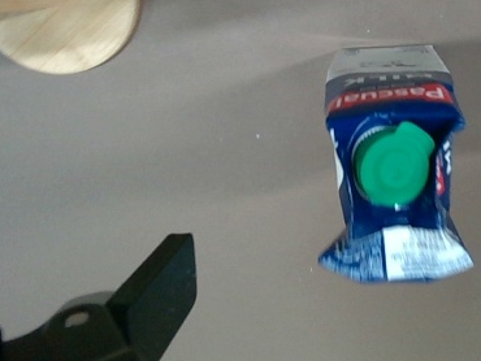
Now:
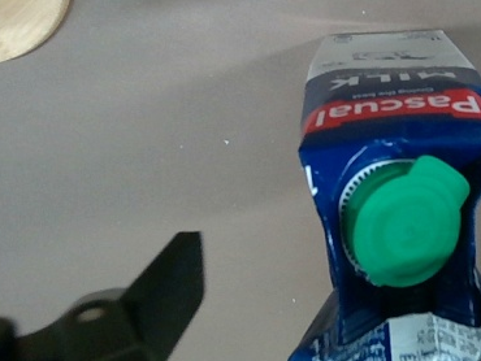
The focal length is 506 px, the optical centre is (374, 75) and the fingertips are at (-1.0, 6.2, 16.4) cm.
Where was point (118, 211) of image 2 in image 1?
[168, 192]
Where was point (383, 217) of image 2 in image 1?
[379, 161]
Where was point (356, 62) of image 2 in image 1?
[363, 69]
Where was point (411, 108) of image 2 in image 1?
[398, 95]
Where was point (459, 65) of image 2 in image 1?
[437, 70]
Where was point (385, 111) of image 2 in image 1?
[381, 97]
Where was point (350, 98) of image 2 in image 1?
[358, 90]
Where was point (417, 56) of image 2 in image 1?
[409, 64]
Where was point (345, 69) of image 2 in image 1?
[354, 73]
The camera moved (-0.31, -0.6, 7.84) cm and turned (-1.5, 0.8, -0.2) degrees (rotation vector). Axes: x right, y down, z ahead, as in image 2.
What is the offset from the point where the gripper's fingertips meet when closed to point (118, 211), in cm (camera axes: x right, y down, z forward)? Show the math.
In image 1: (168, 192)
Lens distortion: small
Without the rotation = (168, 192) rotated by (1.5, -0.8, 0.2) degrees = (161, 178)
Disparity in x = 161 − 118 = 43 px
Pixels from centre = 161 − 374 = -213 px
Depth = (focal length × move right − pixels from centre × move ahead) / disparity = (506 × (-0.31) − (-213) × 7.84) / 43 = (-156.86 − (-1669.92)) / 43 = 1513.06 / 43 = 35.2 cm
Right of the camera ≈ -18.0 cm
Down from the camera ≈ 9.5 cm
Offset = (right, down, depth) − fingertips = (-18.0, 9.5, 35.2) − (-1.0, 6.2, 16.4) = (-17.0, 3.3, 18.8) cm
If I closed now, would that point be between the fingertips? no
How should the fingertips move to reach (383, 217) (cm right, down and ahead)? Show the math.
In image 1: (379, 161)
Lens distortion: small
Without the rotation = (379, 161) rotated by (1.5, -0.8, 0.2) degrees = (372, 147)
Disparity in y = 147 − 217 = -70 px
Pixels from centre = 147 − 75 = 72 px
Depth = (focal length × move down − pixels from centre × move ahead) / disparity = (506 × (-0.6) − 72 × 7.84) / (-70) = (-303.6 − 564.48) / (-70) = -868.08 / (-70) = 12.4 cm
Right of the camera = (x − centre x) × depth / focal length = (383 − 374) × 12.4 / 506 = 0.2 cm
Down from the camera = (y − centre y) × depth / focal length = (217 − 75) × 12.4 / 506 = 3.5 cm
Offset = (right, down, depth) − fingertips = (0.2, 3.5, 12.4) − (-1.0, 6.2, 16.4) = (1.2, -2.7, -4.0) cm
If I closed now, would that point be between the fingertips? no
